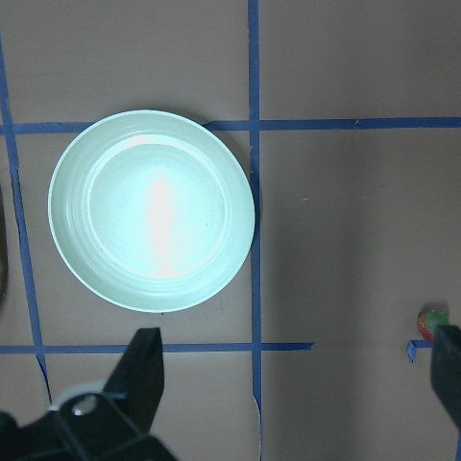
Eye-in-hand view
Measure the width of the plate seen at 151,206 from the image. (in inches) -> 7.8 inches
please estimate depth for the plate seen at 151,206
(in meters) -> 0.448 meters
